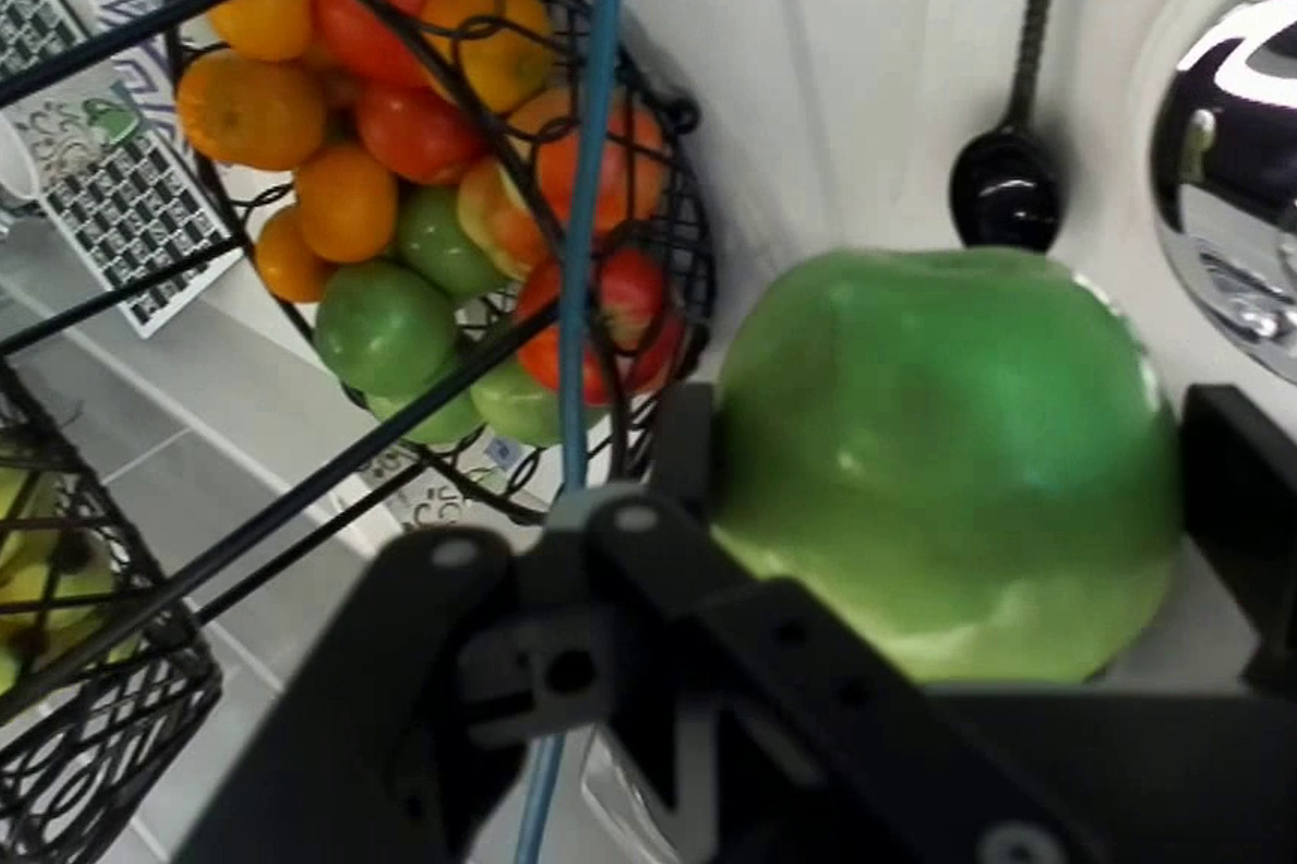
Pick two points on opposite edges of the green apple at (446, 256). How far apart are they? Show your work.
True span ≈ 5.7 cm
Opposite edges: (410, 195), (470, 297)
Span in pixels = sqrt((470 - 410)^2 + (297 - 195)^2) = 118 px
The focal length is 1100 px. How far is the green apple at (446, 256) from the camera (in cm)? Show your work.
Distance = focal length * true span / span in pixels = 1100 * 5.7 / 118 = 53.1 cm
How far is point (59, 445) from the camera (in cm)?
32.1
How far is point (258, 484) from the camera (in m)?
0.897
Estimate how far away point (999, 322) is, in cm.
15.3
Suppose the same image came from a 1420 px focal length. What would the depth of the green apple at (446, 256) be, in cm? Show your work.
Distance = focal length * true span / span in pixels = 1420 * 5.7 / 118 = 68.6 cm
